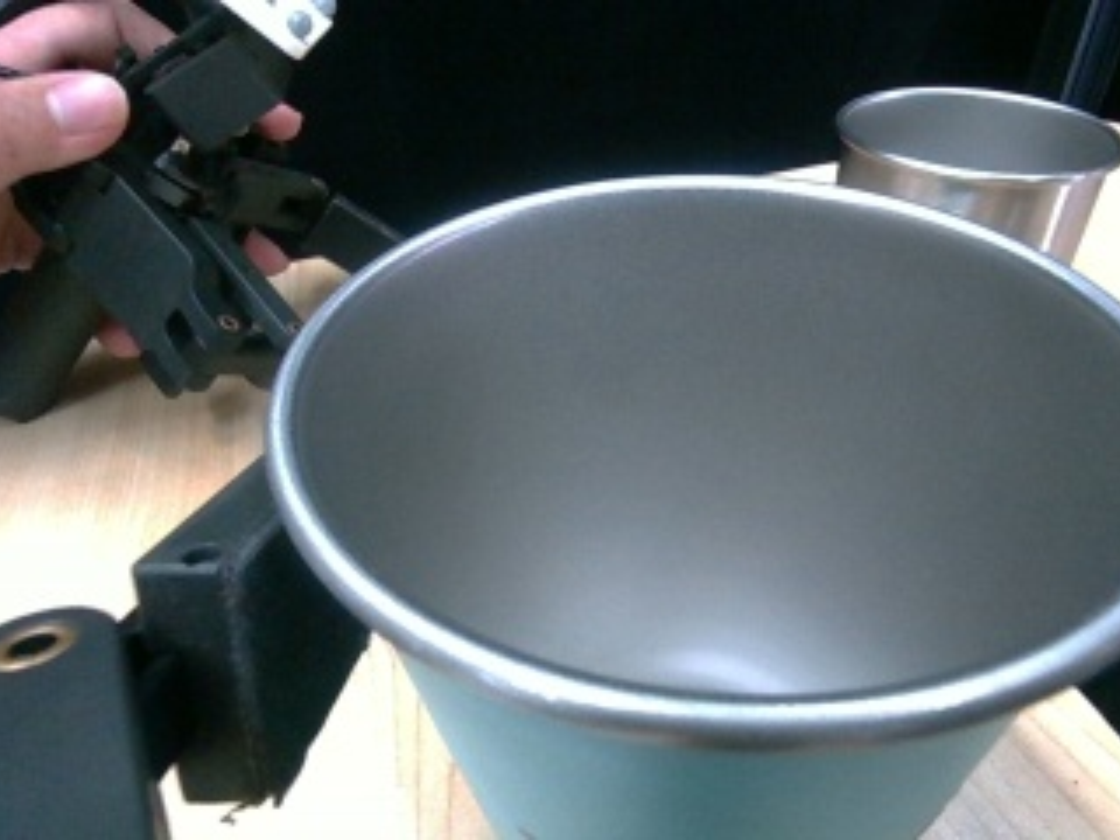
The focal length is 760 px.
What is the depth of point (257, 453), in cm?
23.8
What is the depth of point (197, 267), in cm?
19.1
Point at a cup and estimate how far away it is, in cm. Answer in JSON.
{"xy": [918, 127], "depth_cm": 24.5}
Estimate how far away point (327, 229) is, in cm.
28.6
